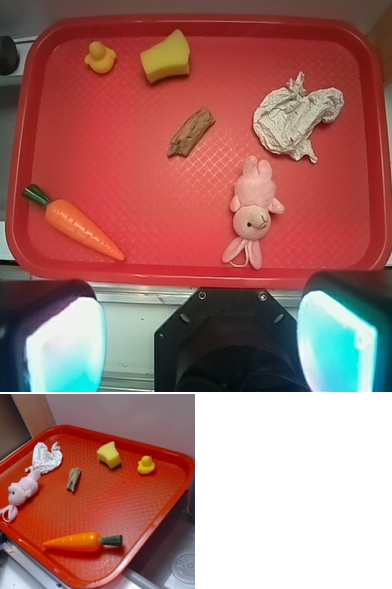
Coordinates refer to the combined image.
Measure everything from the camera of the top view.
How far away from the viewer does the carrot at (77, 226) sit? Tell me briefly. About 10.4 inches from the camera.
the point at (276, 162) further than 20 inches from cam No.
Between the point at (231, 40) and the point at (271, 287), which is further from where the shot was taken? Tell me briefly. That's the point at (231, 40).
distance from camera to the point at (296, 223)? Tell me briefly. About 11.2 inches.
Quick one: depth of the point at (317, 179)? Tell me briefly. 11.4 inches from the camera.
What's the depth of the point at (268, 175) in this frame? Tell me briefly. I'd say 10.8 inches.
